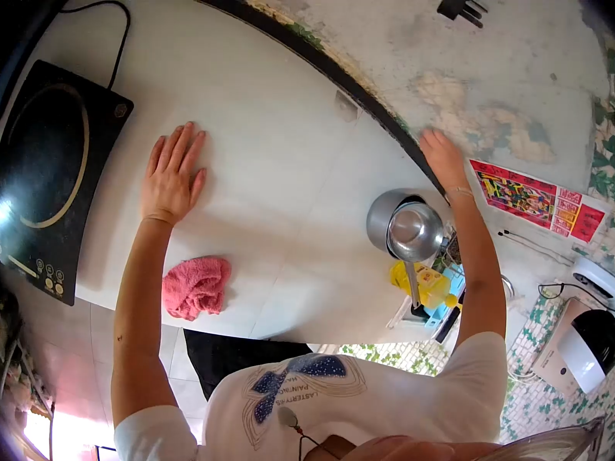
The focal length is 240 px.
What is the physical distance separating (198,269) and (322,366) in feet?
0.875

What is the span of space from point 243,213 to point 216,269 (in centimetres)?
11.1

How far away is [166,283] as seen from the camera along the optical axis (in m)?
0.362

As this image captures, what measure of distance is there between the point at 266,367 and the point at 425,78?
0.539 m

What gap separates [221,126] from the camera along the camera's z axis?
353mm

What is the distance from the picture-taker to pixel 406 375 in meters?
0.220

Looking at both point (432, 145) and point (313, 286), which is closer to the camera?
point (432, 145)

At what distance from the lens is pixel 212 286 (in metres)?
0.393

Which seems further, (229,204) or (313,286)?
(313,286)

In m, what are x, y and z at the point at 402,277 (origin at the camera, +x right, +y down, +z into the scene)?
(0.281, 0.137, 0.653)

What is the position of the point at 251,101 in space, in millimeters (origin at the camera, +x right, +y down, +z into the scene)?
(-97, -224, 358)

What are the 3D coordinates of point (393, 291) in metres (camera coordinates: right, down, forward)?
(0.372, 0.263, 0.962)

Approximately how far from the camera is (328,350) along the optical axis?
178.6 centimetres

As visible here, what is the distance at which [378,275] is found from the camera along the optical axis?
789 millimetres

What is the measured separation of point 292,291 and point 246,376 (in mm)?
244

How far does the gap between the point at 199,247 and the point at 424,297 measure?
1.818 feet

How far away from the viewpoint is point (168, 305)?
0.374 meters

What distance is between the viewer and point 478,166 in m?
0.416

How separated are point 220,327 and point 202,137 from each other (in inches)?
15.23

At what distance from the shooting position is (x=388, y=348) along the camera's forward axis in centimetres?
140.8
